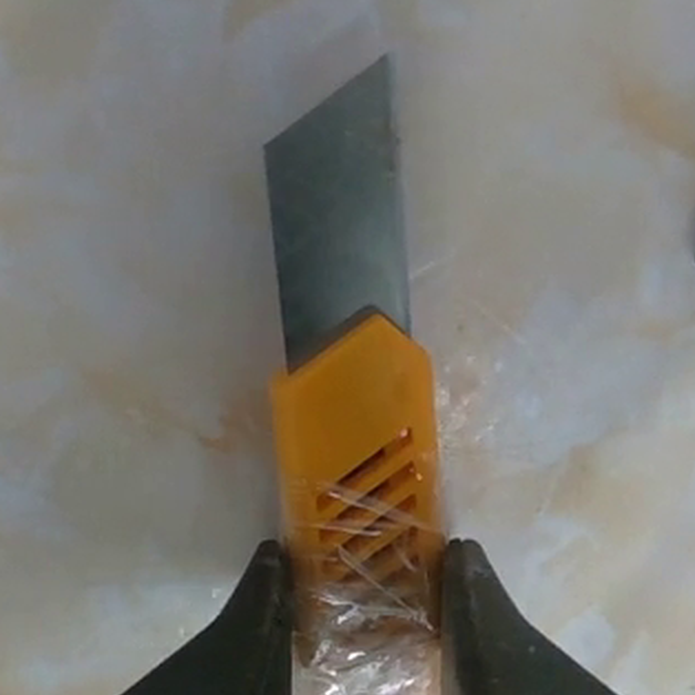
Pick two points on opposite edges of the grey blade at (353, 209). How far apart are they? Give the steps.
Actual size ≈ 1.8 cm
Edge pixels: (271, 218), (403, 204)
Size in the image = √((403 - 271)² + (218 - 204)²) = 133 px
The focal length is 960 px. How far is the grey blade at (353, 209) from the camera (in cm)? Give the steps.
Distance = focal length × actual size / size in the image = 960 × 1.8 / 133 = 13.0 cm
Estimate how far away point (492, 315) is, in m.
0.144
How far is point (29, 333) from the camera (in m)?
0.130
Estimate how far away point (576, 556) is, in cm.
16.5
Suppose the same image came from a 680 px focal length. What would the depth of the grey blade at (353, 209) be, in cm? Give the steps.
Distance = focal length × actual size / size in the image = 680 × 1.8 / 133 = 9.2 cm
